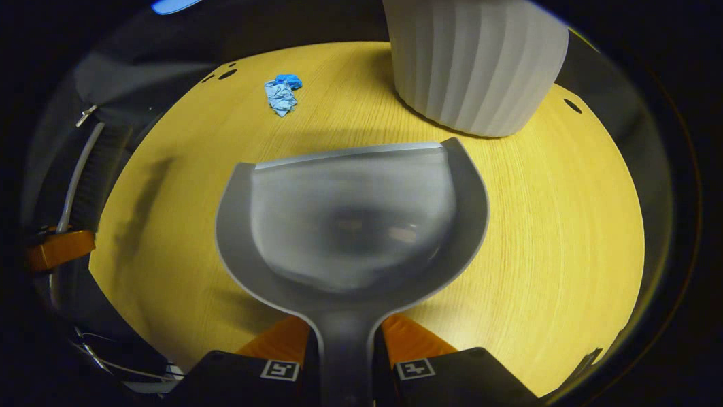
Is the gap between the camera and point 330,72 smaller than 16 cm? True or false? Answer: false
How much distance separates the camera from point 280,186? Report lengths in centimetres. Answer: approximately 18.0 cm
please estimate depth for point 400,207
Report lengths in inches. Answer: approximately 6.4 in
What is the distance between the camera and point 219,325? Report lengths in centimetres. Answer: approximately 13.3 cm
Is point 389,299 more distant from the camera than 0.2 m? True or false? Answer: false
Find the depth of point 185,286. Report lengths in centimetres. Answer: approximately 15.1 cm
